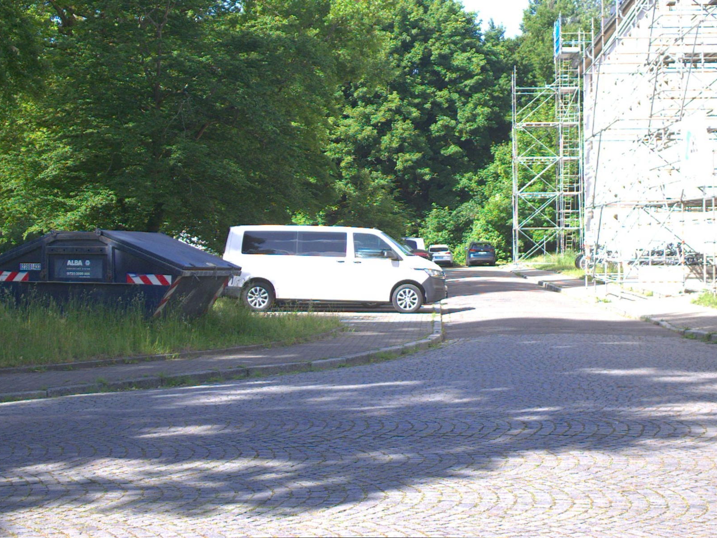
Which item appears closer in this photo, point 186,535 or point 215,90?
point 186,535

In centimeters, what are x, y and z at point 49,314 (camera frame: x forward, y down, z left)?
(2043, 60, 411)

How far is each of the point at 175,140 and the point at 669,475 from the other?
140ft

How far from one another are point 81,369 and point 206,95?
32.5 m

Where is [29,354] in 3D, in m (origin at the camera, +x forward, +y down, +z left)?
(18.94, 1.05, 4.06)

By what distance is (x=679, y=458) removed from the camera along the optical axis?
10.6m

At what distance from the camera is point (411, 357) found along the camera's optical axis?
70.6 ft

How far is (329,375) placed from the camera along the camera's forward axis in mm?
18535

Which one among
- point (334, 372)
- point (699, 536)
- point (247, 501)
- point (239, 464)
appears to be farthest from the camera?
point (334, 372)

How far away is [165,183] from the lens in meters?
49.6

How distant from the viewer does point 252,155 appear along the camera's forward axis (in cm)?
5313

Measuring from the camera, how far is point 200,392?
15.8 metres

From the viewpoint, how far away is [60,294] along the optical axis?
880 inches

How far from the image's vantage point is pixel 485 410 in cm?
1334

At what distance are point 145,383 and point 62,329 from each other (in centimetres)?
302

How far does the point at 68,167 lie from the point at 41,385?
110 feet

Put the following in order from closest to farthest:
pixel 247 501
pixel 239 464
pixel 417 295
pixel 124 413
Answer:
pixel 247 501
pixel 239 464
pixel 124 413
pixel 417 295

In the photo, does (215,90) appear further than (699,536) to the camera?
Yes

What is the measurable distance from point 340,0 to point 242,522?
5640 centimetres

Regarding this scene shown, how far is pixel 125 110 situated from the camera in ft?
165

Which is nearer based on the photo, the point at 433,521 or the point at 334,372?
the point at 433,521

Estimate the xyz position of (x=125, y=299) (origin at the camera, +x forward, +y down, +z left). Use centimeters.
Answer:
(2184, 43, 331)

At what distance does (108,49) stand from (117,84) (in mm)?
1600
